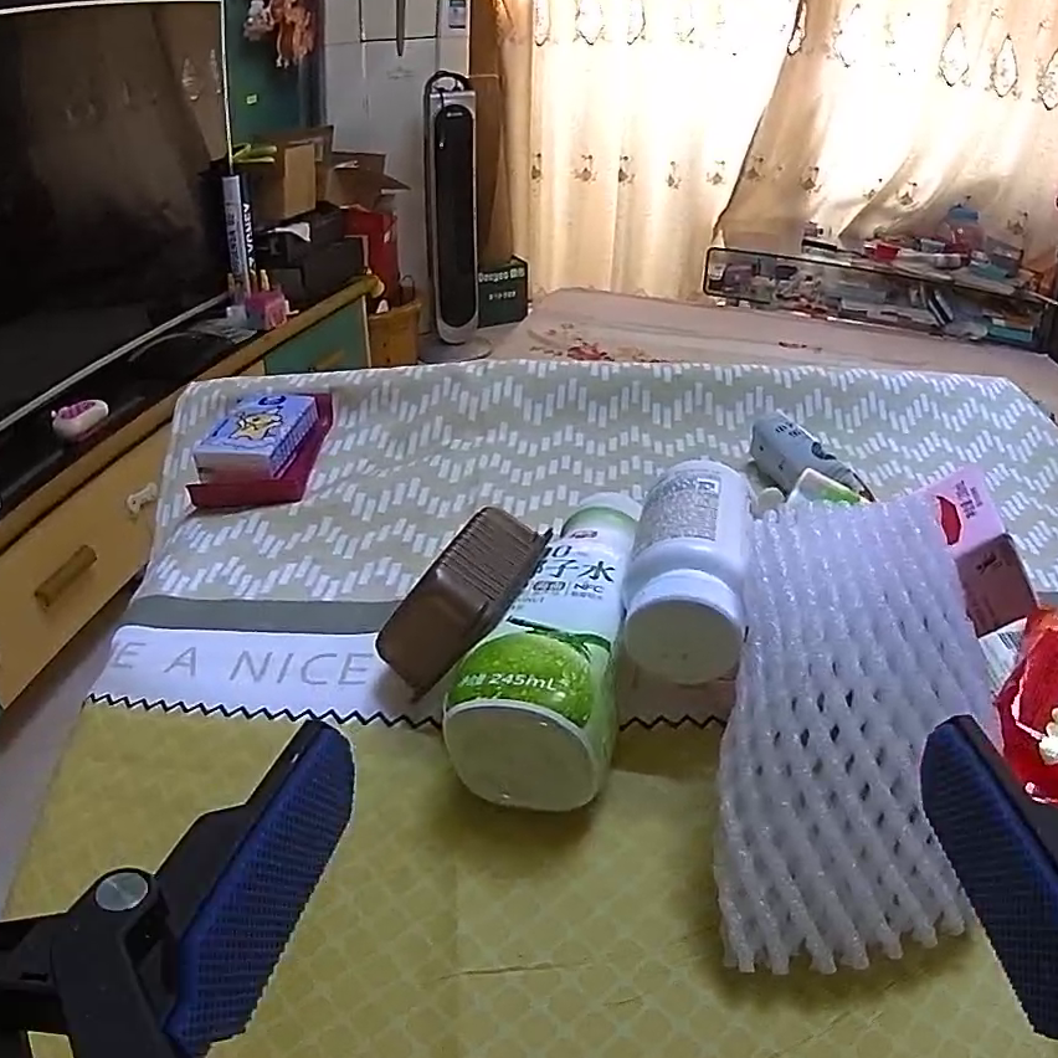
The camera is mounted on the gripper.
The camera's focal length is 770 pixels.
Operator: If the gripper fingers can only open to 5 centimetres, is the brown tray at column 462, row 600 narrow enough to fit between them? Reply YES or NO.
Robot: YES
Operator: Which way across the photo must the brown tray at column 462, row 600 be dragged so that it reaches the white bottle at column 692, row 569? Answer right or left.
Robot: right
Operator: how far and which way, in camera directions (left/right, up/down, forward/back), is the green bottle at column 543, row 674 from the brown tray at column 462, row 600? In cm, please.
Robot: right: 3.0, down: 2.0, back: 2.5
